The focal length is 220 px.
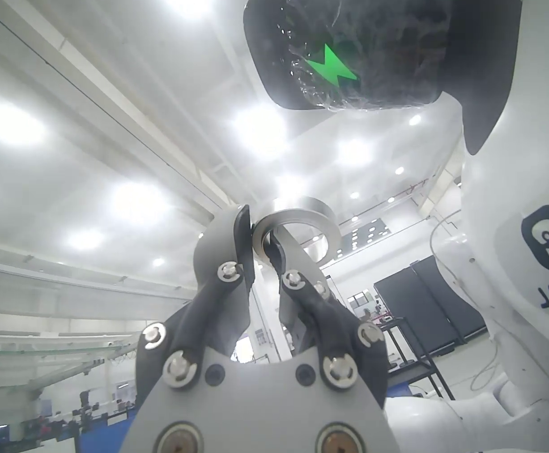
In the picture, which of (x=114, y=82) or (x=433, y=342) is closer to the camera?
(x=114, y=82)

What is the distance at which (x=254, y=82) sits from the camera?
13.597 feet

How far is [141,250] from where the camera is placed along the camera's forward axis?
15.568 feet

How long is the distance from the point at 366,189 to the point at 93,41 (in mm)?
7162

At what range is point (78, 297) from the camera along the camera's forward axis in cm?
389.6

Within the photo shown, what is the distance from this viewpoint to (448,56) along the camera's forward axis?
6.58 inches

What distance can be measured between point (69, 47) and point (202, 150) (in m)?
2.778

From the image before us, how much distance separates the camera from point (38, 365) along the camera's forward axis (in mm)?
3586

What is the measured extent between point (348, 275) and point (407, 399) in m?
6.901

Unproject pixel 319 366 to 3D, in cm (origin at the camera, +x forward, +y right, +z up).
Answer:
(6.0, 1.3, -4.0)

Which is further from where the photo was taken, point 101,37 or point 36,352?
point 36,352

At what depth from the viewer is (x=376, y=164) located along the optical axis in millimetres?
6202

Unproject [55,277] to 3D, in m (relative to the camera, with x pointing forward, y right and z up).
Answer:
(3.291, -3.736, -0.878)

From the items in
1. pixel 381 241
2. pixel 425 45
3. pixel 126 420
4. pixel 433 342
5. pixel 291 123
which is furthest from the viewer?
pixel 381 241

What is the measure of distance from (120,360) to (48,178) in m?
4.020

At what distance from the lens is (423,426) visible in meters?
0.327

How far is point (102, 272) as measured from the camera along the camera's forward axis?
12.534 ft

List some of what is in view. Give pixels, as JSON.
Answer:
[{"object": "metal ring", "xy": [316, 213]}]
